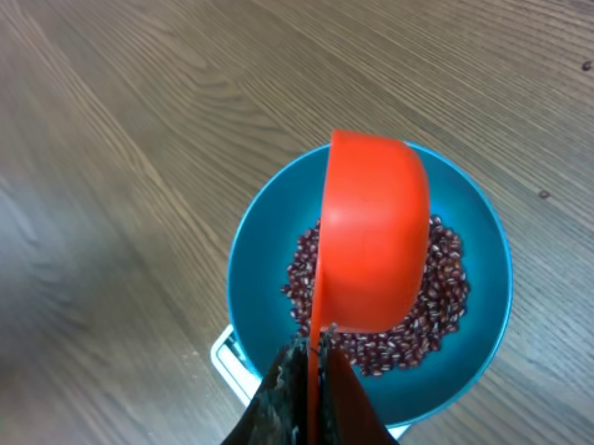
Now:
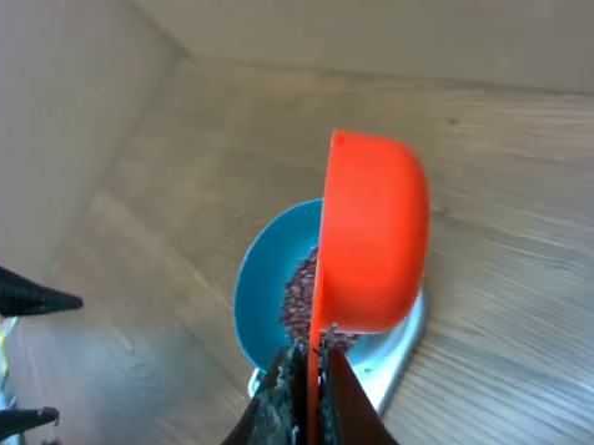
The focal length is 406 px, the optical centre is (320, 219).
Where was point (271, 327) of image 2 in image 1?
[272, 298]
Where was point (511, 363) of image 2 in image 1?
[587, 424]
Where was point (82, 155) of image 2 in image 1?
out of view
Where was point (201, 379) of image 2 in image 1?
[139, 312]
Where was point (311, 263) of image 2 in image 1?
hidden
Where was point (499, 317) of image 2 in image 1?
[586, 361]
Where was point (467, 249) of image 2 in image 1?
[562, 258]
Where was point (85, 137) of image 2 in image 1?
out of view
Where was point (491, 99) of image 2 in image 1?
out of view
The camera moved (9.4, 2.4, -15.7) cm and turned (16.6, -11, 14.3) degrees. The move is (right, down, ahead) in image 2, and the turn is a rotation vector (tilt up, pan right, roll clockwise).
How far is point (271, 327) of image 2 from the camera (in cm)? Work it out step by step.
In image 1: (272, 298)
Lens distortion: small
Corrected for the turn = (272, 298) rotated by (-16.6, 11, -14.3) degrees = (388, 431)
Disparity in x = 388 - 271 = 117 px
Pixels from centre = 388 - 320 = 68 px
Depth = (focal length × move right - pixels from centre × move ahead) / disparity = (406 × 9.4 - 68 × (-15.7)) / 117 = (3816.4 - (-1067.6)) / 117 = 4884 / 117 = 41.7 cm
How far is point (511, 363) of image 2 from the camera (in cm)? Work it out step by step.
In image 1: (587, 424)
Lens distortion: small
Corrected for the turn = (587, 424) rotated by (-16.6, 11, -14.3) degrees = (884, 543)
Disparity in x = 884 - 511 = 373 px
Pixels from centre = 884 - 320 = 564 px
Depth = (focal length × move right - pixels from centre × move ahead) / disparity = (406 × 9.4 - 564 × (-15.7)) / 373 = (3816.4 - (-8854.8)) / 373 = 12671.2 / 373 = 34.0 cm
